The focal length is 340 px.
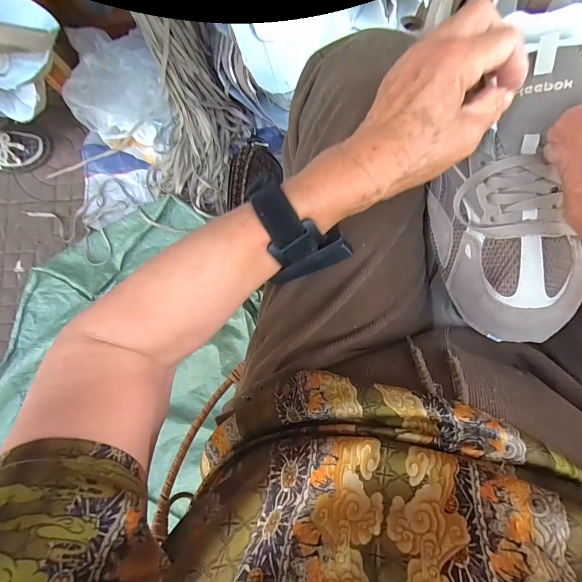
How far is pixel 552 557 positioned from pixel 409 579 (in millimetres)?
70

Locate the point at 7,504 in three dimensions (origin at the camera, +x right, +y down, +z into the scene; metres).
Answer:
(-0.117, 0.088, 0.141)

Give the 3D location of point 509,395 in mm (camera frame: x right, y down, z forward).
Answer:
(156, 75, 245)

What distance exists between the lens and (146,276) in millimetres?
220

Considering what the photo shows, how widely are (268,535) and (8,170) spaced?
103.8 centimetres

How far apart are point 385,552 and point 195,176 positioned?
28.91 inches

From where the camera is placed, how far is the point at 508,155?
10.04 inches

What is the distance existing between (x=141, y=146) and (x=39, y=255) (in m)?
0.36

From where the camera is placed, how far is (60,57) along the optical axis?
69.7 centimetres

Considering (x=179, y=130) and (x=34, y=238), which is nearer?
(x=179, y=130)

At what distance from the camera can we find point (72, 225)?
0.81 meters

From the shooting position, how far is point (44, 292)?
0.79 meters

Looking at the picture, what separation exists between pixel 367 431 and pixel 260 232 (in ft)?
0.49

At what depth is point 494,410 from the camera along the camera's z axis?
0.23 m

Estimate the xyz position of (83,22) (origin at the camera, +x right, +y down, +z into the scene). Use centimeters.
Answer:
(-47.6, -61.5, 78.4)

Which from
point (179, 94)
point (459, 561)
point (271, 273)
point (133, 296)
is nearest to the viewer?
point (459, 561)

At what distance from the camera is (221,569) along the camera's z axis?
0.460 ft

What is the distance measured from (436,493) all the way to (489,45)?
0.25 m

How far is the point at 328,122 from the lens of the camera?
304 millimetres

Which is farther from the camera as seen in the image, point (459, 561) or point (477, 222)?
point (477, 222)

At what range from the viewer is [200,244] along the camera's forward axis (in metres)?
0.22

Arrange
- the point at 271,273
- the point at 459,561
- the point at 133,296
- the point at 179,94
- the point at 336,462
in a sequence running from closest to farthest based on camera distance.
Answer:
the point at 459,561, the point at 336,462, the point at 133,296, the point at 271,273, the point at 179,94
